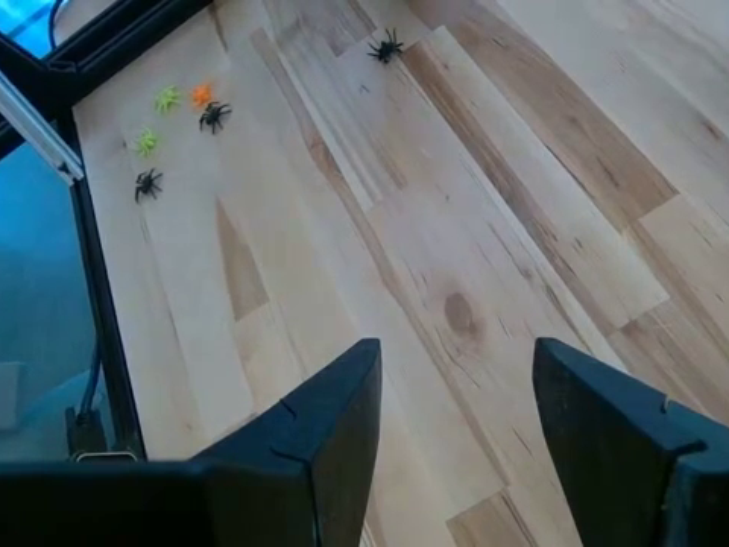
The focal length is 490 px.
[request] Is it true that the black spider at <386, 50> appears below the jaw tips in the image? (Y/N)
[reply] N
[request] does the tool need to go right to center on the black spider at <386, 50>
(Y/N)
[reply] N
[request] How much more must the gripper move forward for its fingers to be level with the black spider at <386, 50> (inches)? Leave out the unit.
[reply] 14.1
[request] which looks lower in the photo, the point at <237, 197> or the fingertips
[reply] the fingertips
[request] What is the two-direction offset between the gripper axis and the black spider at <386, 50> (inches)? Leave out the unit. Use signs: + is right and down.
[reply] -1.5, -3.4
